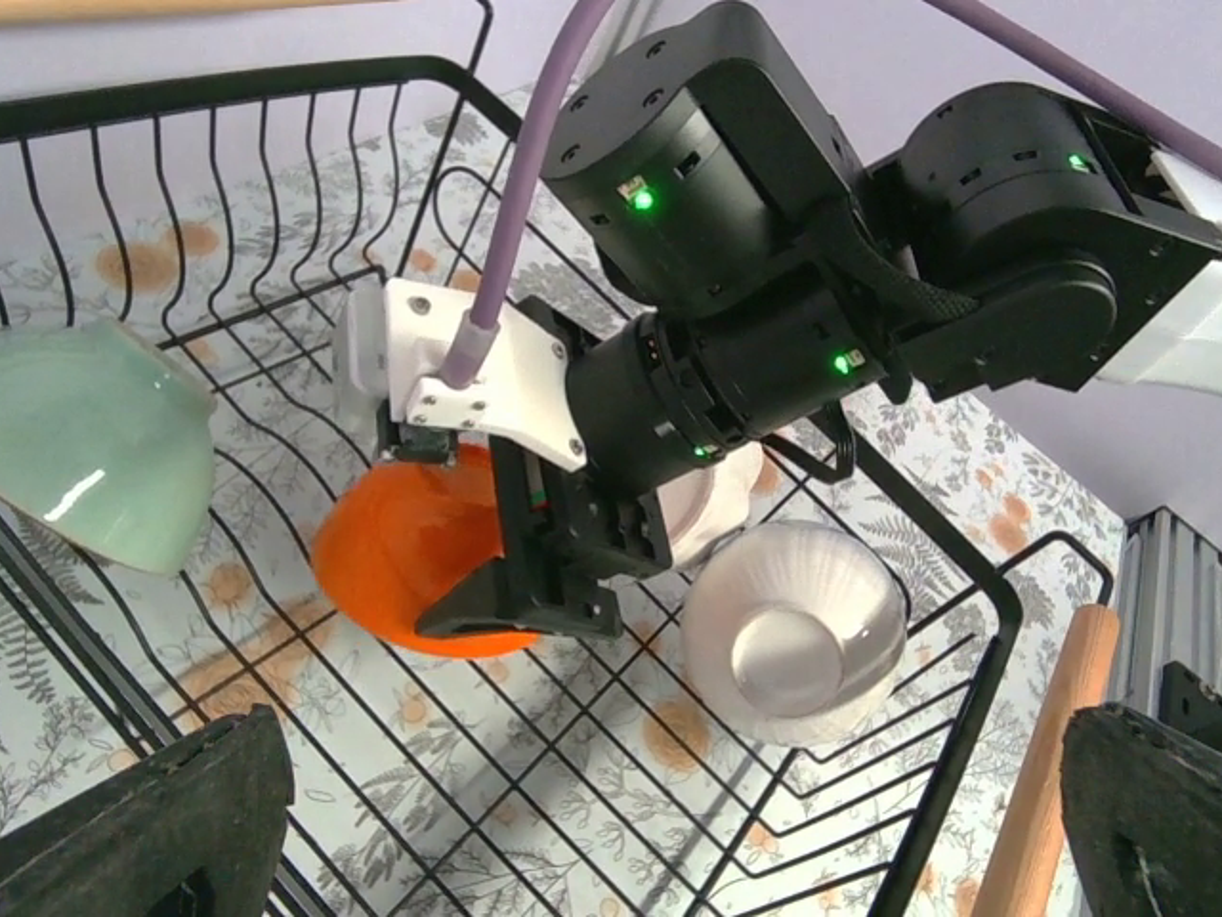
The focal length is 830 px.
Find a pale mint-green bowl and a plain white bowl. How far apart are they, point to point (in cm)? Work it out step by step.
Pale mint-green bowl: at (63, 411), depth ≈ 29.1 cm
Plain white bowl: at (795, 602), depth ≈ 39.1 cm
Difference across the image ≈ 29.0 cm
Depth difference = 39.1 - 29.1 = 10.0 cm
Total distance = √(difference across the image² + depth difference²) = √(29.0² + 10.0²) = 30.7 cm
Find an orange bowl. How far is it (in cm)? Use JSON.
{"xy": [405, 535], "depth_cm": 34.0}
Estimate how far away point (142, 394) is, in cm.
31.1
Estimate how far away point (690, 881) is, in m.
0.408
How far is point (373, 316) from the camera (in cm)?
25.1
